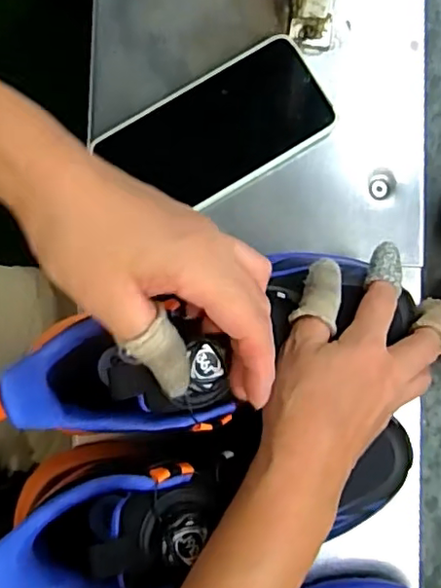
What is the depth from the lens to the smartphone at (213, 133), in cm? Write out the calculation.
Edge pixels: (110, 163), (300, 53)
True size across the view: about 14.9 cm
Size in pixels = sqrt((300 - 110)^2 + (163 - 53)^2) = 220 px
Focal length: about 600 px
Distance = focal length * true size / size in pixels = 600 * 14.9 / 220 = 40.6 cm
